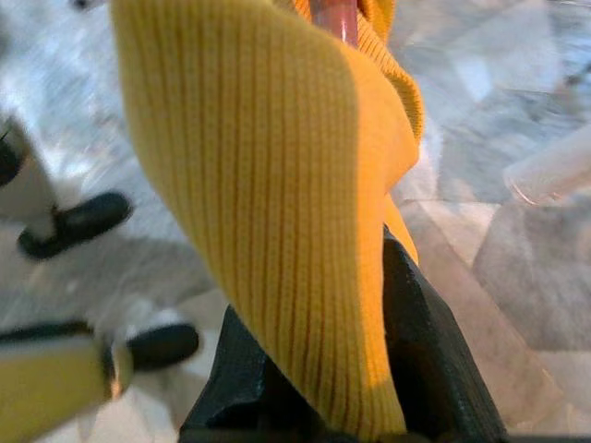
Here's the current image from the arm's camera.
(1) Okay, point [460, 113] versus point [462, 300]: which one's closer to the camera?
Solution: point [462, 300]
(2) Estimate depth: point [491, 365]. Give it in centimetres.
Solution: 70.3 centimetres
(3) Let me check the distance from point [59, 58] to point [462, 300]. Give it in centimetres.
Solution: 97.4 centimetres
